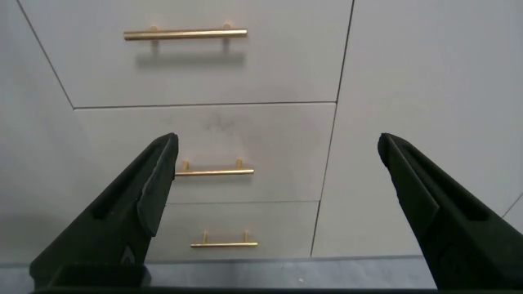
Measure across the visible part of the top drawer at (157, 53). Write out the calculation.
Actual span ≈ 38.5 cm
Edges: (47, 53), (342, 53)
Span in pixels = 342 - 47 = 295 px
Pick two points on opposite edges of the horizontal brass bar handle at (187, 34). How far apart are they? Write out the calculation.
Actual span ≈ 14.3 cm
Edges: (123, 36), (247, 33)
Span in pixels = √((247 - 123)² + (36 - 33)²) = 124 px
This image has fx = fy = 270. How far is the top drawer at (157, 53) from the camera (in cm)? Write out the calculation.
Depth = focal length · actual span / span in pixels = 270 · 38.5 / 295 = 35.2 cm
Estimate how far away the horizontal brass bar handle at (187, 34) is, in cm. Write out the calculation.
Depth = focal length · actual span / span in pixels = 270 · 14.3 / 124 = 31.1 cm
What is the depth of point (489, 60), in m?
0.363
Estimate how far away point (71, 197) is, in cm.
53.7
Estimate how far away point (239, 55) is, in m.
0.349
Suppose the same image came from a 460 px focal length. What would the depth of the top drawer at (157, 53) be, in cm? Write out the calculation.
Depth = focal length · actual span / span in pixels = 460 · 38.5 / 295 = 60.0 cm
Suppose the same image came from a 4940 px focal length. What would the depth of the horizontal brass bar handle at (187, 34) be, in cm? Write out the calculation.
Depth = focal length · actual span / span in pixels = 4940 · 14.3 / 124 = 569.7 cm
